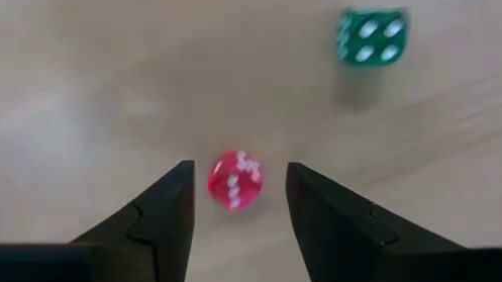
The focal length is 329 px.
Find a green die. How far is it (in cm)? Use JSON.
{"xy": [371, 36], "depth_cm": 8.0}
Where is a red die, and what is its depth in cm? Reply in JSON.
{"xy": [234, 180], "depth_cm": 10.1}
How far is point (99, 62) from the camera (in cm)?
10.3
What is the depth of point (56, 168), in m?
0.121
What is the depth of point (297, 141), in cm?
10.8
